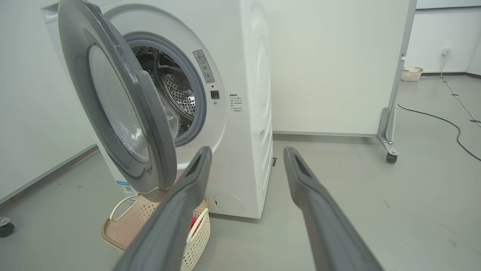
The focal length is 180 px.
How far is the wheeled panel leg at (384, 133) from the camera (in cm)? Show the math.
Actual size: about 24.9 cm
Edges: (381, 113), (390, 163)
Size in pixels = sqrt((390 - 381)^2 + (163 - 113)^2) = 51 px
Depth = focal length * actual size / size in pixels = 180 * 24.9 / 51 = 87.9 cm
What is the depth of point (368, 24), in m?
0.742
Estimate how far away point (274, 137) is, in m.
1.254
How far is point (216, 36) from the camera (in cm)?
40.2
